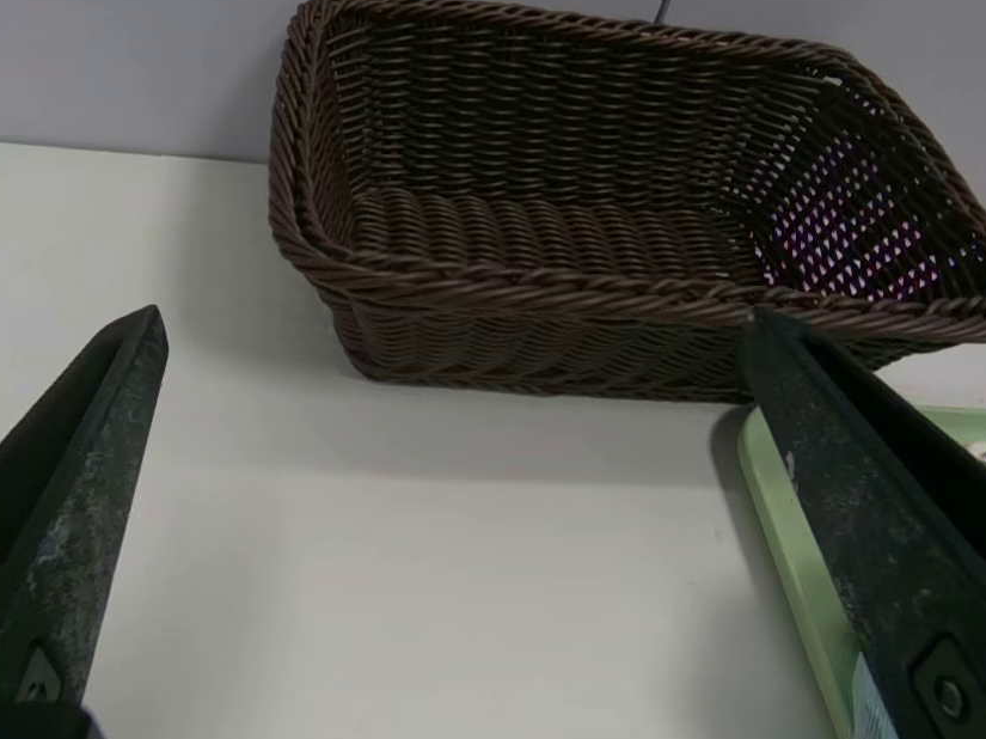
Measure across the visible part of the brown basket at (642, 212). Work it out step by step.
Real size ≈ 18.9 cm
Opposite edges: (637, 398), (667, 25)
Apparent size = sqrt((667 - 637)^2 + (398 - 25)^2) = 374 px
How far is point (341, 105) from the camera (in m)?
0.39
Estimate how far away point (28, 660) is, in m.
0.07
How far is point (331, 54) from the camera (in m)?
0.37
